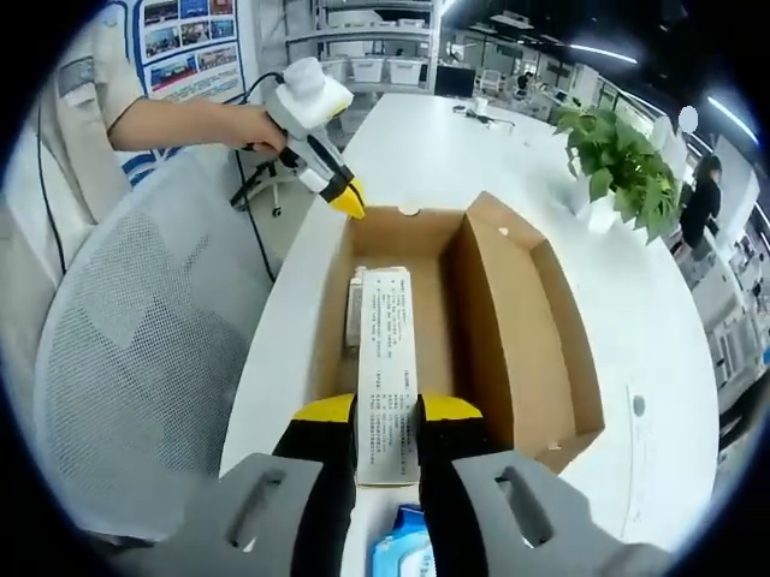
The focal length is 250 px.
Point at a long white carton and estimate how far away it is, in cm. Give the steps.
Position in the image: (388, 349)
Endpoints: (357, 376), (416, 376)
Size in the image = 416 - 357 = 59 px
Real size ≈ 2.8 cm
Distance from the camera = focal length × real size / size in the image = 250 × 2.8 / 59 = 11.9 cm
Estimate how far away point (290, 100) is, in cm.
18.5
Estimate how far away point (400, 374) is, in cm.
11.5
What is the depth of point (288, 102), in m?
0.186
